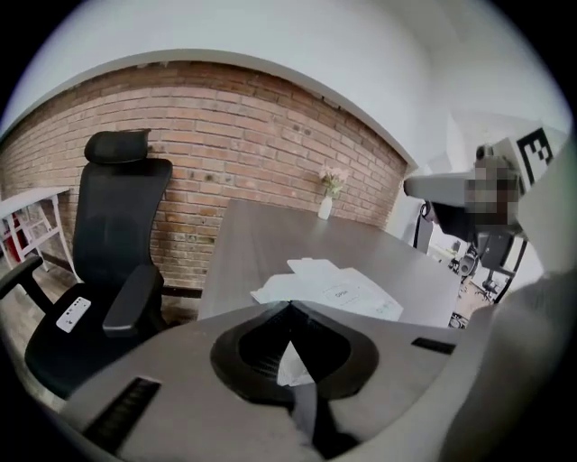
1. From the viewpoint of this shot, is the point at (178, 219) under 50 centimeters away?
No
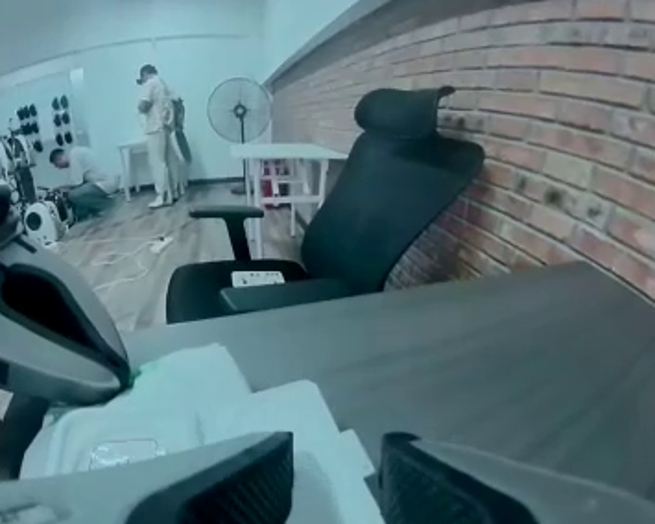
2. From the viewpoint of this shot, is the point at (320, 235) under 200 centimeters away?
Yes
